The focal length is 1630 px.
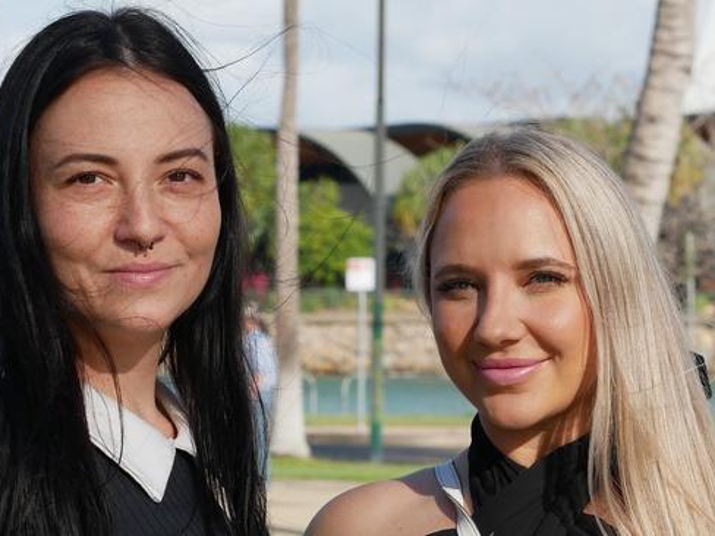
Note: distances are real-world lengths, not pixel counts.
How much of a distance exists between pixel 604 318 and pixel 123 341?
2.65ft

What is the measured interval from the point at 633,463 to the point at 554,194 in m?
0.46

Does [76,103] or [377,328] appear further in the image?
[377,328]

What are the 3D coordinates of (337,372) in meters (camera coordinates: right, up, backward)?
(-0.56, -2.94, -45.69)

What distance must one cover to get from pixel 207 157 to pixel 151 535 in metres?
0.67

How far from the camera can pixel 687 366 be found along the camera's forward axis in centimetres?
277

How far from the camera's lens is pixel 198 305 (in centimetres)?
314

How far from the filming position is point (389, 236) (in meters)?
43.0

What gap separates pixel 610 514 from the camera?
2.66 m

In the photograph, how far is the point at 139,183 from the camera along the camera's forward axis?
2683mm

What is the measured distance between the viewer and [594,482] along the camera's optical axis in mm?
2682

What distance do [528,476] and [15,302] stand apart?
2.90 ft

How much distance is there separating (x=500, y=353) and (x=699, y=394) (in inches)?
13.8

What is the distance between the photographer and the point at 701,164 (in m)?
34.8

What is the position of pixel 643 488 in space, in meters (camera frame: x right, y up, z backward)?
(0.47, -0.36, -2.66)

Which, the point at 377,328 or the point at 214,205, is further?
the point at 377,328

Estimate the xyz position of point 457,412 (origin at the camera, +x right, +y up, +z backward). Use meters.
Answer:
(1.97, -2.84, -32.00)

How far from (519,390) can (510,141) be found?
437 millimetres

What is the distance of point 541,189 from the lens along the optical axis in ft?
8.97

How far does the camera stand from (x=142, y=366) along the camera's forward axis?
2.86 m
